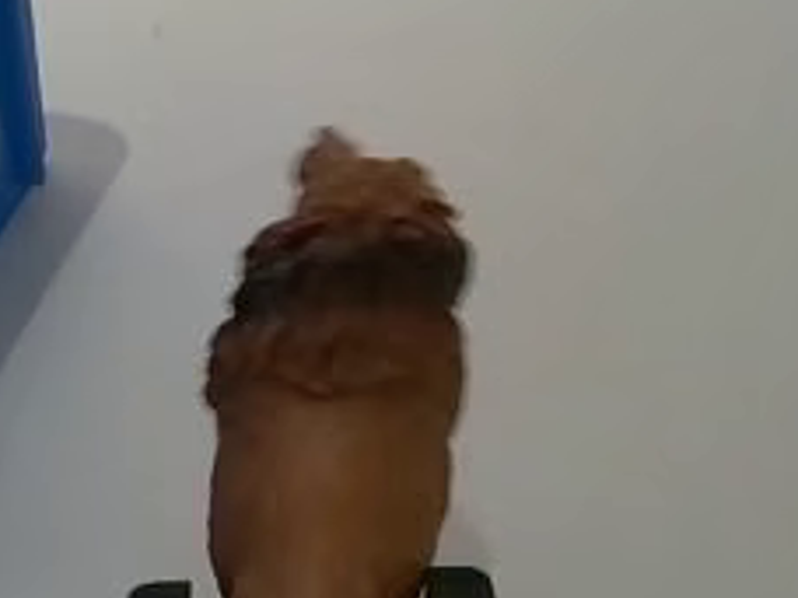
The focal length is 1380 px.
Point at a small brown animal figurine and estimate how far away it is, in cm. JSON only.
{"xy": [334, 365], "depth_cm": 16.8}
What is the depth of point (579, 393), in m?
0.246
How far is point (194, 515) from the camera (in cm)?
22.4
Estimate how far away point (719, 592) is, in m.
0.211
